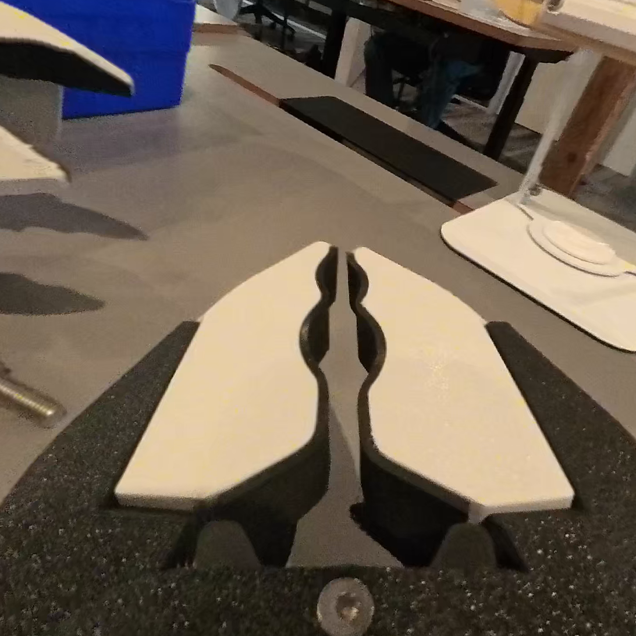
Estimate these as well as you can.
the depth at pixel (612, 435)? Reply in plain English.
About 7.0 centimetres.
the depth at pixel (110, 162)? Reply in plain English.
About 34.2 centimetres.
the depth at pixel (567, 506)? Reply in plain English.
About 6.2 centimetres.
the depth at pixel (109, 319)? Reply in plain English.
About 23.0 centimetres.
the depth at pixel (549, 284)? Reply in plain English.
About 33.3 centimetres.
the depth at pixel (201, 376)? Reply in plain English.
About 8.4 centimetres.
